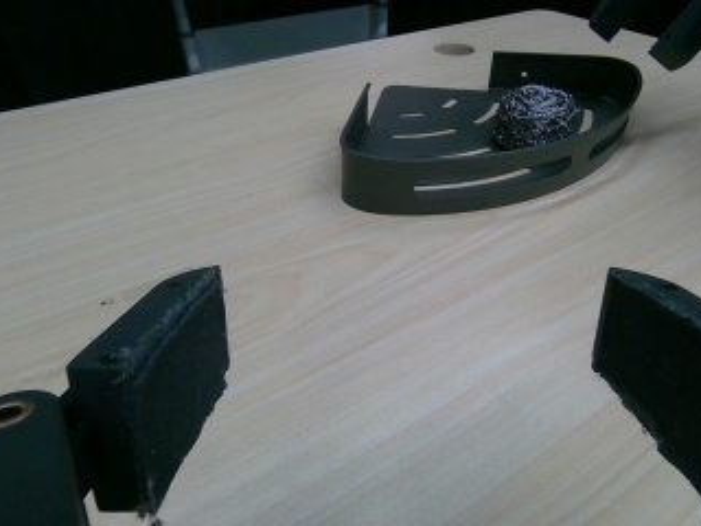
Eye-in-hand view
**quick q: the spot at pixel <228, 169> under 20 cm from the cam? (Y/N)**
N.

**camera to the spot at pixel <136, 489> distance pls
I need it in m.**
That's 0.07 m.

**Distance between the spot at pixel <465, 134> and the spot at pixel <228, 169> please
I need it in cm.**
Somewhere around 19 cm.

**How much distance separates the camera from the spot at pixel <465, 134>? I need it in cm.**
The depth is 39 cm.

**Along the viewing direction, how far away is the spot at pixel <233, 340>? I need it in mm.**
That's 236 mm.

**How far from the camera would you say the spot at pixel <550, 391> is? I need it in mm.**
Roughly 208 mm from the viewpoint.

